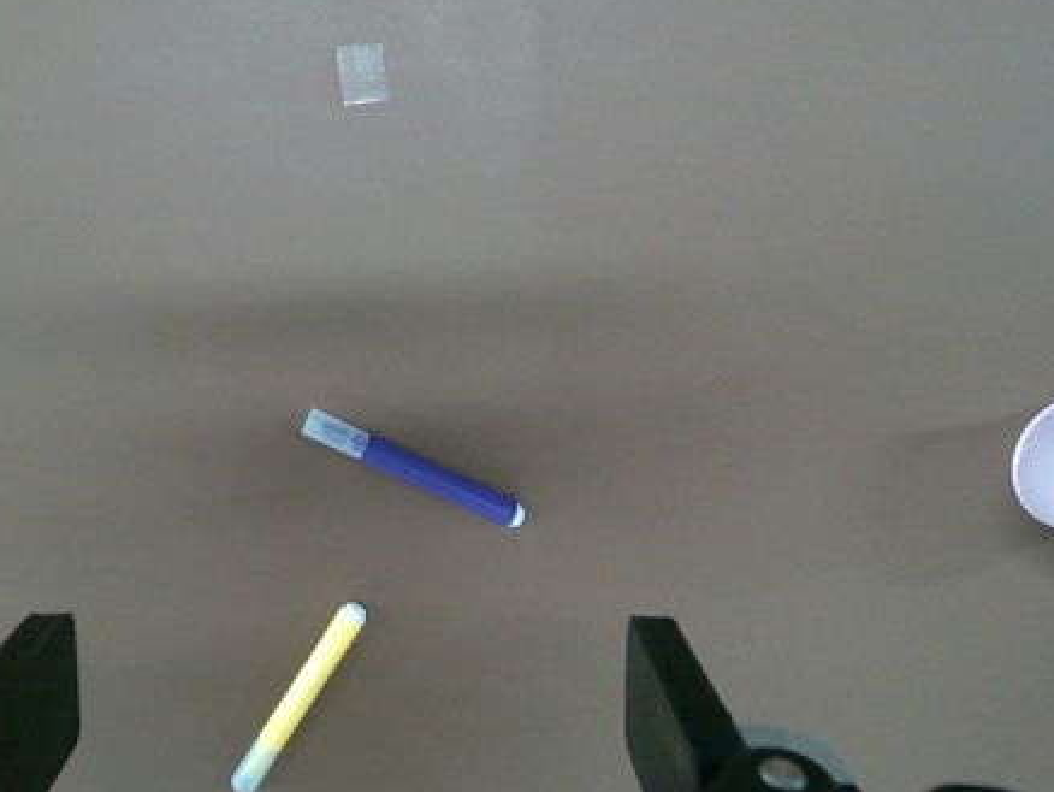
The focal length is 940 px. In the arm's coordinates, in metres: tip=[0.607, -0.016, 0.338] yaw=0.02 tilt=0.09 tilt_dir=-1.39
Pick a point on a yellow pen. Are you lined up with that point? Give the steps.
Yellow pen: pixel (299, 696)
Going straight down, the gripper lands at: (383, 287)
Gap right in the image ≈ -0.054 m
Gap up in the image ≈ -0.231 m
Image right, in the arm's axes = (cos(yaw), sin(yaw)) = (cos(0.02), sin(0.02)) = (1.000, 0.020)
Image up, in the arm's axes = (-sin(yaw), cos(yaw)) = (-0.020, 1.000)
Move = gap right * image right + gap up * image up = -0.054 * (1.000, 0.020) + (-0.231) * (-0.020, 1.000) = (-0.049, -0.232) m
Goal = tip + move = (0.607, -0.016) + (-0.049, -0.232) = (0.558, -0.248) m
Length of the move = sqrt((-0.049)^2 + (-0.232)^2) = 0.237 m
Lined up (within 0.02 m)? 0.237 >= 0.02, so no
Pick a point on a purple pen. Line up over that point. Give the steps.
Purple pen: pixel (412, 470)
Going straight down, the gripper lands at: (383, 287)
Gap right in the image ≈ 0.013 m
Gap up in the image ≈ -0.100 m
Image right, in the arm's axes = (cos(yaw), sin(yaw)) = (cos(0.02), sin(0.02)) = (1.000, 0.020)
Image up, in the arm's axes = (-sin(yaw), cos(yaw)) = (-0.020, 1.000)
Move = gap right * image right + gap up * image up = 0.013 * (1.000, 0.020) + (-0.100) * (-0.020, 1.000) = (0.015, -0.100) m
Goal = tip + move = (0.607, -0.016) + (0.015, -0.100) = (0.622, -0.116) m
Length of the move = sqrt(0.015^2 + (-0.100)^2) = 0.101 m
Lined up already (within 0.02 m)? 0.101 >= 0.02, so no
